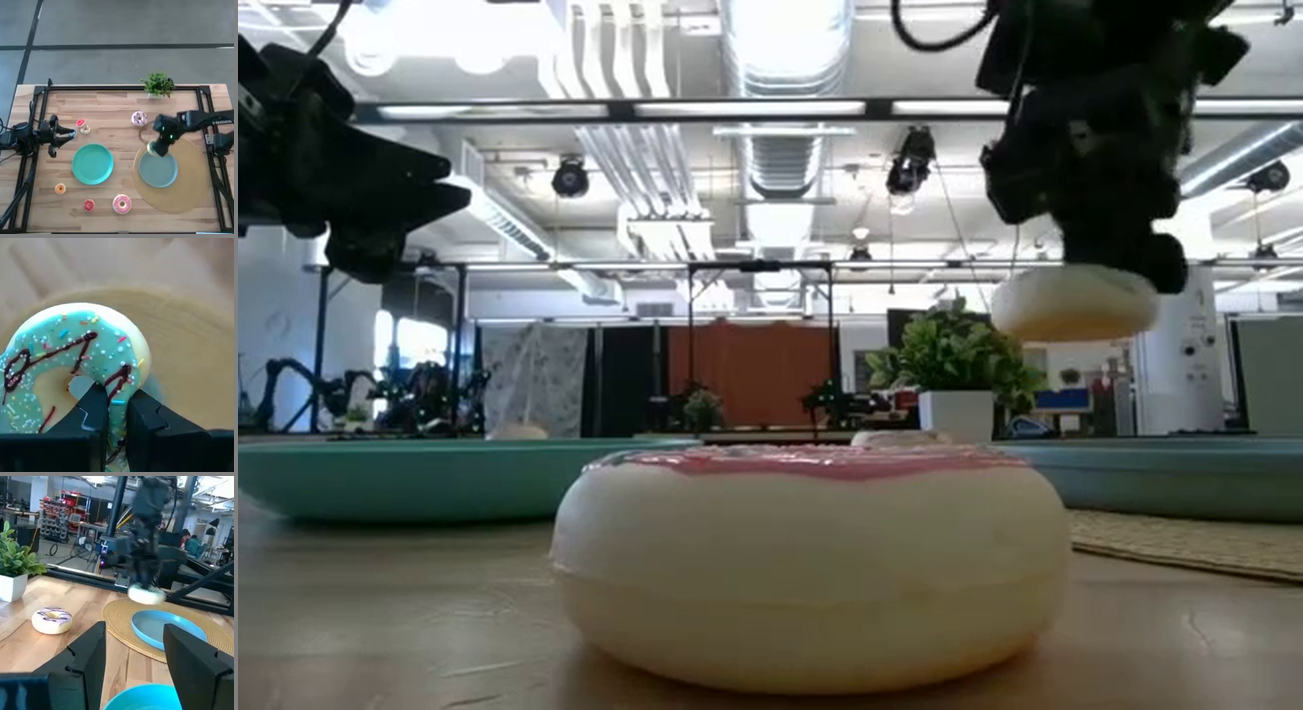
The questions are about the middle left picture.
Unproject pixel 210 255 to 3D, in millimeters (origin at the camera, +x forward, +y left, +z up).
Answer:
(168, -70, 76)

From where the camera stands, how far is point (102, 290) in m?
0.188

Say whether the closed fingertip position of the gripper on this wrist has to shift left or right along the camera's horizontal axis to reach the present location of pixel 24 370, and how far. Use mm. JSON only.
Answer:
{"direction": "left", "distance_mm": 42}

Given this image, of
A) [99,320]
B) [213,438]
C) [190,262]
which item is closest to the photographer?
[213,438]

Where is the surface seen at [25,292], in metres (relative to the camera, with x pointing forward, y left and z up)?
(0.210, 0.094, 0.064)

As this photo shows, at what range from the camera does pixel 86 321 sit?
0.087 meters

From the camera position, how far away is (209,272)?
170 mm

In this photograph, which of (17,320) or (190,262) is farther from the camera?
(17,320)

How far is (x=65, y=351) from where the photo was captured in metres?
0.089

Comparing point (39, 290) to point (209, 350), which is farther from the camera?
point (39, 290)

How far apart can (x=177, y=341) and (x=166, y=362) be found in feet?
0.062

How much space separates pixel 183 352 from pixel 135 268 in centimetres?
8.1

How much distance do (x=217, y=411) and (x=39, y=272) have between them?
0.205m

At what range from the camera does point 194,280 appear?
0.173 m

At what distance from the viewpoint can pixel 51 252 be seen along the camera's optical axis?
0.198 m

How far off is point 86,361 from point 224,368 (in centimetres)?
12.8

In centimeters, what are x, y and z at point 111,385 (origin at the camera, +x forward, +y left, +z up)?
(8.6, 0.2, -1.2)

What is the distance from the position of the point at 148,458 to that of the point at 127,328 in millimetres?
49

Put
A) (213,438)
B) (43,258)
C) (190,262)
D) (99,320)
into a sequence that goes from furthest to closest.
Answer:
1. (43,258)
2. (190,262)
3. (99,320)
4. (213,438)

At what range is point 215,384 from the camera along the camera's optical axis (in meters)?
0.176

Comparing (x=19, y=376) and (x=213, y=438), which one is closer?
(x=213, y=438)

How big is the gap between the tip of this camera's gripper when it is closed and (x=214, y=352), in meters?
0.101

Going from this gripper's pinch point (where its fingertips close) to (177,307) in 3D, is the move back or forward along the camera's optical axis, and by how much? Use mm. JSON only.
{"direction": "forward", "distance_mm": 66}

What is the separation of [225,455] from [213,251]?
17.0cm

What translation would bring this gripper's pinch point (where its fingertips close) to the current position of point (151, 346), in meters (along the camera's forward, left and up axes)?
(0.074, -0.029, 0.025)

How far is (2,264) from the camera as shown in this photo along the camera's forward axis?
213 millimetres

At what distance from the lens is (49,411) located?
10.4cm
